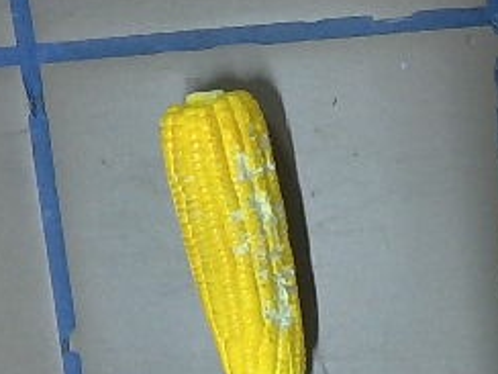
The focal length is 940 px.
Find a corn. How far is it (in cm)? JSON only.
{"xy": [223, 180], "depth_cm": 43.7}
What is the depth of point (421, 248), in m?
0.49
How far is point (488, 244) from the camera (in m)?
0.49
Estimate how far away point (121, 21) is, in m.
0.47
